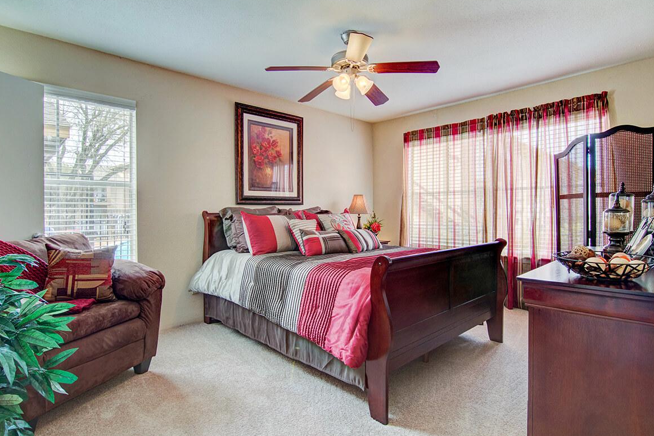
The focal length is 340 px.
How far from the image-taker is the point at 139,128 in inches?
122

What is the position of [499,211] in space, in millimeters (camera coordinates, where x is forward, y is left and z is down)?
(4066, -2043, -74)

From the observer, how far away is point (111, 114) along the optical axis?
9.74 feet

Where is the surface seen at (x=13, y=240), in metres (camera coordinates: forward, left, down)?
(2.31, 2.13, 0.15)

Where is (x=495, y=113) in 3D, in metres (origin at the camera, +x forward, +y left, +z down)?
(4.10, -2.01, -1.24)

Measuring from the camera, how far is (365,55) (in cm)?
257

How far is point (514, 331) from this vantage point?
3.21 metres

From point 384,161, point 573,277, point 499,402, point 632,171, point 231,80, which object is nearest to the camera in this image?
point 573,277

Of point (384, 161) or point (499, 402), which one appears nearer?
point (499, 402)

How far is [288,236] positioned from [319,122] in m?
1.94

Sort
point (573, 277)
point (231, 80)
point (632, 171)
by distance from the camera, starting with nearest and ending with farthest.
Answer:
point (573, 277), point (632, 171), point (231, 80)

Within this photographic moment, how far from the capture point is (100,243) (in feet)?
9.59

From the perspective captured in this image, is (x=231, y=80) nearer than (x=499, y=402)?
No

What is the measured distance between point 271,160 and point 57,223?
2138 mm

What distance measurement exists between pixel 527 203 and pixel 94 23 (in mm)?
4343

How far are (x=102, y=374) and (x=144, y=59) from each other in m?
2.57

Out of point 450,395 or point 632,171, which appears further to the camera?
point 632,171

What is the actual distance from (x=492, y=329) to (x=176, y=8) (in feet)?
11.4

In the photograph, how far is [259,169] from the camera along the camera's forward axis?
3.96m

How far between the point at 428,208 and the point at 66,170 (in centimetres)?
403

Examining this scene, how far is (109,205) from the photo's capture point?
2.97 meters

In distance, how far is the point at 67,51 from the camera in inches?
108

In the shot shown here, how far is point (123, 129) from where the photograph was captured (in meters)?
3.04
